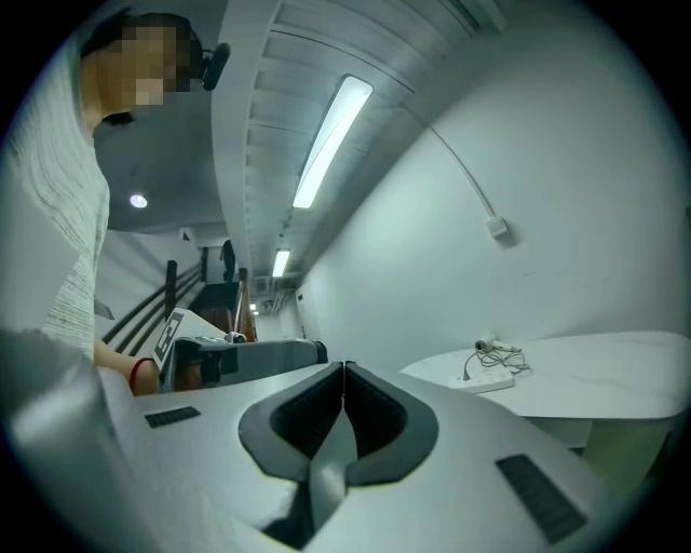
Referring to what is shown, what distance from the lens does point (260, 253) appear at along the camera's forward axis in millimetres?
2912

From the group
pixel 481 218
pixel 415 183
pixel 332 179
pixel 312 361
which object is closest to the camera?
pixel 312 361

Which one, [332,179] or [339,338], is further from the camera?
[339,338]

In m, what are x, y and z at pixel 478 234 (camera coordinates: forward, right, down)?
(0.722, 0.732, -0.243)

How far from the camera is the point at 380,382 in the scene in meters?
0.078

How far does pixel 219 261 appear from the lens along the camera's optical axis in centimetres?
403.3

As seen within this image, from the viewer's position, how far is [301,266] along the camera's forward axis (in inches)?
146.36

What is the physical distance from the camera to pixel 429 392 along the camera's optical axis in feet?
0.214

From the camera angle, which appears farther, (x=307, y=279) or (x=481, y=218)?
(x=307, y=279)

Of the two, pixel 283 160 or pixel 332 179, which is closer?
pixel 283 160

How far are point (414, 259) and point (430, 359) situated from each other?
687 mm

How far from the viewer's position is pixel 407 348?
1235 mm

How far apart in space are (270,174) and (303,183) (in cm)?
56.5

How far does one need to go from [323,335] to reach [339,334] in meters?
0.675

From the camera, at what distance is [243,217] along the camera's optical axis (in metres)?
1.659

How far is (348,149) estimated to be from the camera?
4.586 ft

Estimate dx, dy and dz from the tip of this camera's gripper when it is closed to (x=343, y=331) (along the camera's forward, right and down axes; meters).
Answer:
(2.074, -0.002, 0.659)

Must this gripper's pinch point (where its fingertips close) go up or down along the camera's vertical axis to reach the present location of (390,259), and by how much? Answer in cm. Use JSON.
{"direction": "up", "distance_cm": 22.2}

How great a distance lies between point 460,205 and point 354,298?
141.4 centimetres

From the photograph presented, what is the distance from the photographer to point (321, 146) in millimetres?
962

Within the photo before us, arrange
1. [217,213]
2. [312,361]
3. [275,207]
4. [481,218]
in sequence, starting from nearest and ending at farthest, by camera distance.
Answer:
1. [312,361]
2. [481,218]
3. [275,207]
4. [217,213]

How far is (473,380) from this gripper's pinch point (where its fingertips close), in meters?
0.639

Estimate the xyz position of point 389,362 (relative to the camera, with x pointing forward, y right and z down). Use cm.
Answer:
(143.3, 42.9, 79.6)

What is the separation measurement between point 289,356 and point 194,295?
16.388 ft

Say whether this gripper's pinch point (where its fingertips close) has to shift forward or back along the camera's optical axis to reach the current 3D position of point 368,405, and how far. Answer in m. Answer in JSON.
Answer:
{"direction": "back", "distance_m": 0.027}

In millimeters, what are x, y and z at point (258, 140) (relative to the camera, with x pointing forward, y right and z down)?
(1077, -758, -1224)

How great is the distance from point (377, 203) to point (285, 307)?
4.183 meters
